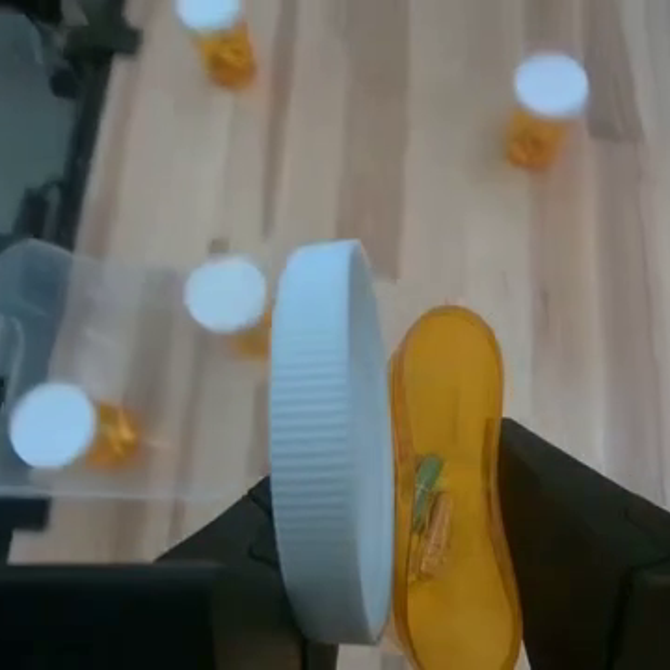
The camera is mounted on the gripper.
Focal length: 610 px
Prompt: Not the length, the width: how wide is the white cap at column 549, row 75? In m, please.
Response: I'd say 0.044 metres.

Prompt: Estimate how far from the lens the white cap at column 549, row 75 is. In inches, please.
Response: Somewhere near 14.7 inches.

